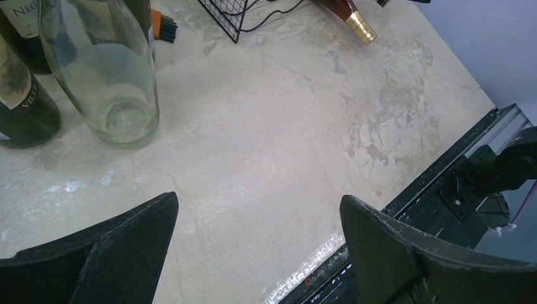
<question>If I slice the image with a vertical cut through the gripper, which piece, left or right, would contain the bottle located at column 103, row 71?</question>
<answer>Left</answer>
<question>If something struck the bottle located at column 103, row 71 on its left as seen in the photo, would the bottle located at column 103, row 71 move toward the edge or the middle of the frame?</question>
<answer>The middle</answer>
